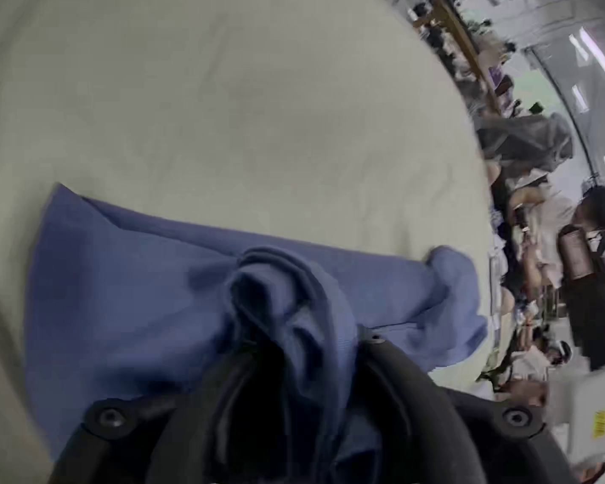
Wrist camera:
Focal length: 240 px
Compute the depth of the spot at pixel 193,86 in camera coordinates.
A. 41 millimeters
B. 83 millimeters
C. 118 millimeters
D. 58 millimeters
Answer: C. 118 millimeters
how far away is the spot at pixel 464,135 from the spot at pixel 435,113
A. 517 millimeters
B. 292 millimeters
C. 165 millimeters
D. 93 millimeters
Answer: B. 292 millimeters
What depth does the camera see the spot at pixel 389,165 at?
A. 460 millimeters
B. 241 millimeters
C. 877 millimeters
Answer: B. 241 millimeters
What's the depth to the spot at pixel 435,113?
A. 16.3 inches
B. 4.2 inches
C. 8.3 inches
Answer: A. 16.3 inches
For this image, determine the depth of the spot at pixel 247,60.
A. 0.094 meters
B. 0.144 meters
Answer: B. 0.144 meters
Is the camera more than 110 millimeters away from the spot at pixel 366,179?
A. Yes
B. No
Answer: A. Yes
